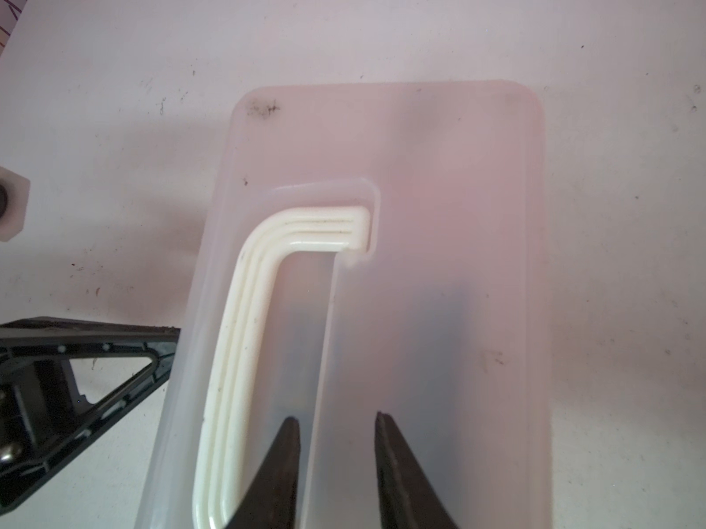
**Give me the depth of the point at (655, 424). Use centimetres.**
It's about 19.9 centimetres away.

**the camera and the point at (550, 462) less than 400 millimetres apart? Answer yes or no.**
yes

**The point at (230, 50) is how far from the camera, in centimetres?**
About 32.5 centimetres.

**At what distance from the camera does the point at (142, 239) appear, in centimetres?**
It's 28.2 centimetres away.

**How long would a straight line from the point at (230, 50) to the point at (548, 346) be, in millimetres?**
Estimated: 408 millimetres.

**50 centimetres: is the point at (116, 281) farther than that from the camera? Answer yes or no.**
no

